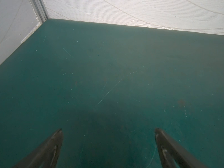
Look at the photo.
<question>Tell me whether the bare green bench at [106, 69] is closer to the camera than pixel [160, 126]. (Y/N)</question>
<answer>N</answer>
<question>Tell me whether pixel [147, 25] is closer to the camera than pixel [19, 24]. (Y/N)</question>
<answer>N</answer>
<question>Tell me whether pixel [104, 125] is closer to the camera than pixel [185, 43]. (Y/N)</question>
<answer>Y</answer>
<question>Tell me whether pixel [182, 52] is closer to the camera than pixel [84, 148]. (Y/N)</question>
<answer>N</answer>
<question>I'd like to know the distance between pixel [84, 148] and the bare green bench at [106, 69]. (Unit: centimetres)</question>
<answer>The segment joining pixel [84, 148] and the bare green bench at [106, 69] has a length of 15.3 centimeters.</answer>
